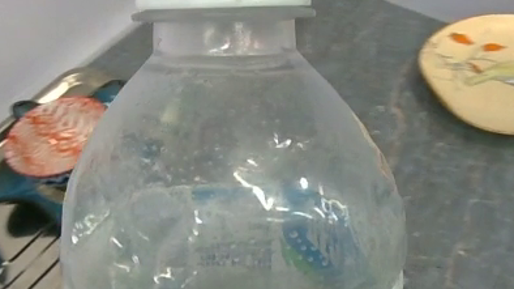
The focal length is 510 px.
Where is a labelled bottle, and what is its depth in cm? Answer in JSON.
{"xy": [234, 230], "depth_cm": 7.6}
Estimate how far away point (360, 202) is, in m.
0.085
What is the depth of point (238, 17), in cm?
8.2
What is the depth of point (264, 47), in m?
0.086
